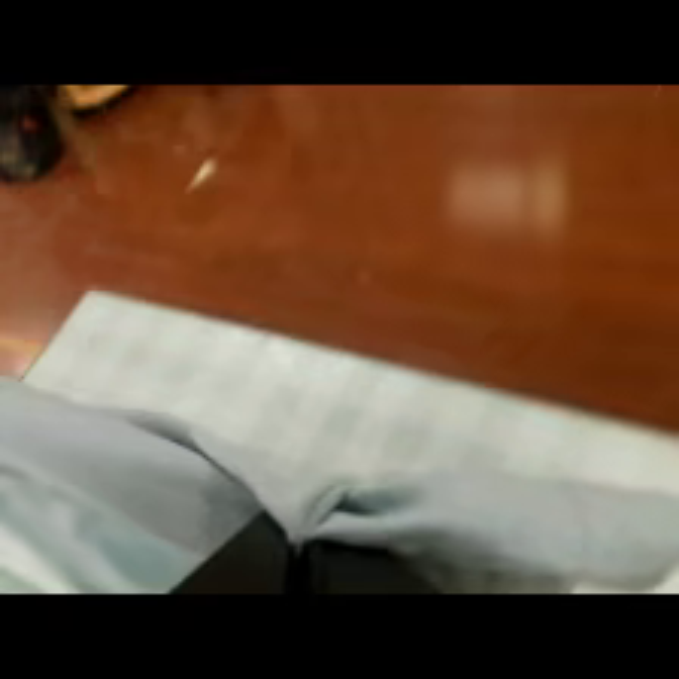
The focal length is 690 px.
(1) Would you say pixel 344,565 or pixel 674,474 is farther from the camera?
[1] pixel 344,565 [2] pixel 674,474
Solution: 2
